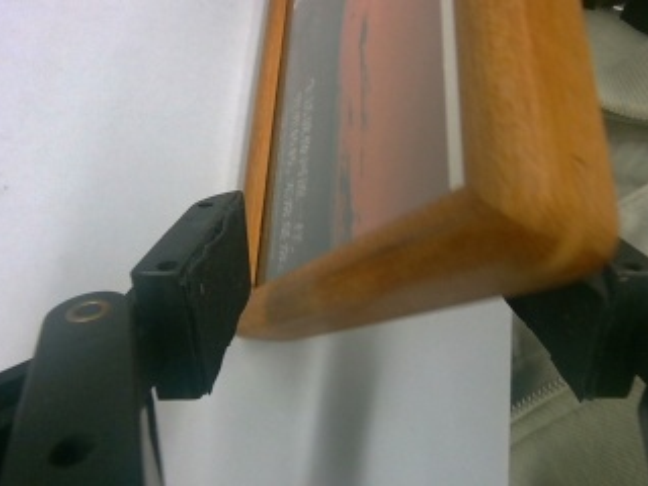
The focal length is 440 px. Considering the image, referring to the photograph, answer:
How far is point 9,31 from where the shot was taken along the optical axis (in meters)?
0.20

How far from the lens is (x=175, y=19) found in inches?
8.12

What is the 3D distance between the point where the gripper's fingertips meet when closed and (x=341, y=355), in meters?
0.07

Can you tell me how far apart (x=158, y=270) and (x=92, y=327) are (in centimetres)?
1.3

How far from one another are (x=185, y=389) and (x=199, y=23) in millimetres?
181

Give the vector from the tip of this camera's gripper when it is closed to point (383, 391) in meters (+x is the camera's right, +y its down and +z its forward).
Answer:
(0.005, 0.052, 0.047)

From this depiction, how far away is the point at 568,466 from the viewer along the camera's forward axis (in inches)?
6.66

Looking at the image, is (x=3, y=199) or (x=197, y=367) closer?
(x=197, y=367)

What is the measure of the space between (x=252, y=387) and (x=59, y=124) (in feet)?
0.43

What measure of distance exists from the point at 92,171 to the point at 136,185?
0.02 metres

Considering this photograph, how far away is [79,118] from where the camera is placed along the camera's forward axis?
0.606 feet

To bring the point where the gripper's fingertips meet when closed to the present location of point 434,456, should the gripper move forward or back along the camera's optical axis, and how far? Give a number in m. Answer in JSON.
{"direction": "forward", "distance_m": 0.041}

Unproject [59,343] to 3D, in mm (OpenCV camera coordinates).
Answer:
(-39, 15, 68)

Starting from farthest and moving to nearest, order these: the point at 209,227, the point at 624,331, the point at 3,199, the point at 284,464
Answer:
the point at 3,199 > the point at 284,464 > the point at 209,227 > the point at 624,331

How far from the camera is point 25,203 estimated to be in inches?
6.74

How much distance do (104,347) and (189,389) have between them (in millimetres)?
22

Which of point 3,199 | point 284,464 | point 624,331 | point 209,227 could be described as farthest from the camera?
point 3,199

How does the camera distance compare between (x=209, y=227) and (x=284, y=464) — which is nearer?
(x=209, y=227)

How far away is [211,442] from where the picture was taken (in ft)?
0.49

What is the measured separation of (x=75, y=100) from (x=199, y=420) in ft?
0.46

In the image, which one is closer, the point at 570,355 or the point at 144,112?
the point at 570,355

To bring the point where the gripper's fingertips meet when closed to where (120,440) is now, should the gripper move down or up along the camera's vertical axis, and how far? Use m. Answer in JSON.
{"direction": "down", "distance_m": 0.021}

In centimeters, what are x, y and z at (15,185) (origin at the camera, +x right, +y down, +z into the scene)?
(-11.7, -2.2, 17.3)

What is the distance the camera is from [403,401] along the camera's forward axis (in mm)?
157

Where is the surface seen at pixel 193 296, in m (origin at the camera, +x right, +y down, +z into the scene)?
(-0.023, 0.009, 0.079)

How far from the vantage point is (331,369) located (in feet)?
0.52

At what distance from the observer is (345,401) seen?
0.511ft
